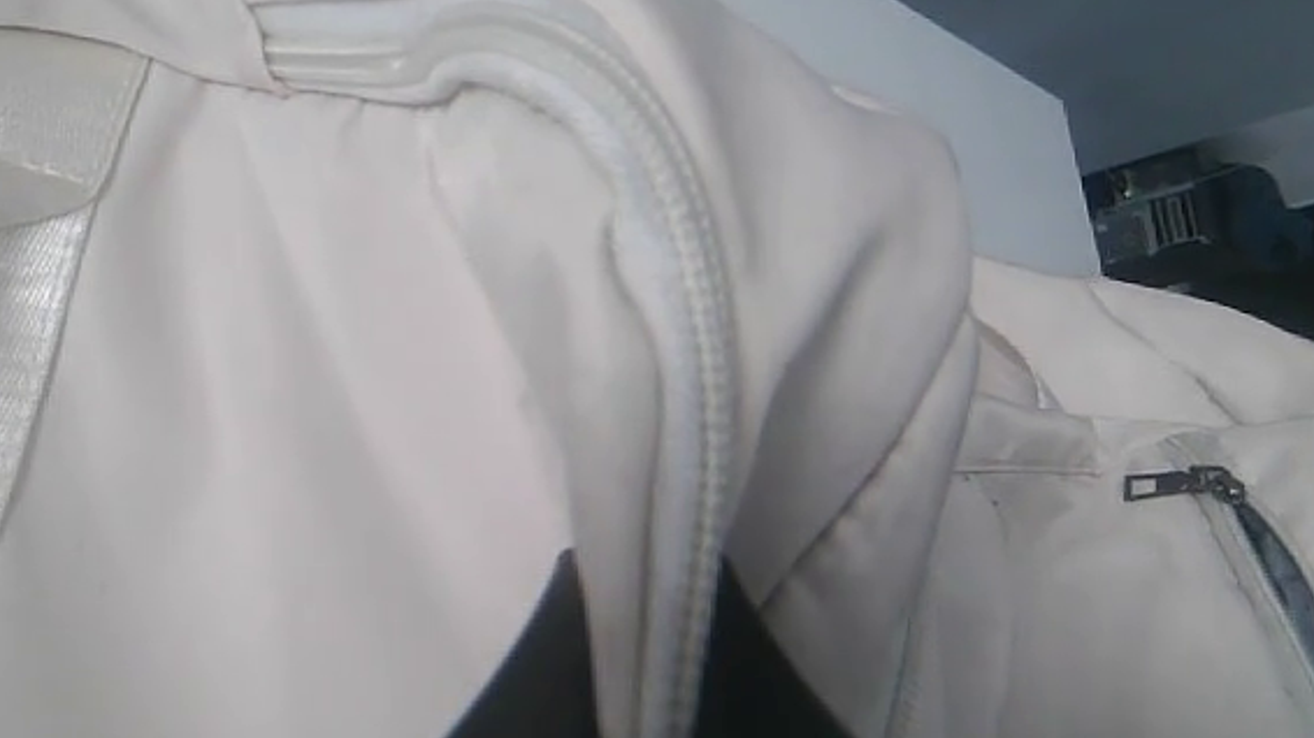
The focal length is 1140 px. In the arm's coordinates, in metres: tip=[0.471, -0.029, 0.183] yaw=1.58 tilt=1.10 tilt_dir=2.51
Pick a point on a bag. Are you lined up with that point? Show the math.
Bag: pixel (688, 544)
Going straight down, the gripper lands at: (101, 717)
Error right in the image ≈ -0.005 m, after correcting for the viewing angle (in raw pixels, the point is right of the landing spot)
Error up in the image ≈ 0.007 m
Image right, in the arm's axes = (cos(yaw), sin(yaw)) = (cos(1.58), sin(1.58)) = (-0.009, 1.000)
Image up, in the arm's axes = (-sin(yaw), cos(yaw)) = (-1.000, -0.009)
Move = error right * image right + error up * image up = -0.005 * (-0.009, 1.000) + 0.007 * (-1.000, -0.009) = (-0.007, -0.005) m
Goal = tip + move = (0.471, -0.029) + (-0.007, -0.005) = (0.464, -0.034) m
Length of the move = sqrt((-0.007)^2 + (-0.005)^2) = 0.009 m
Lined up (within 0.02 m)? 0.009 < 0.02, so yes
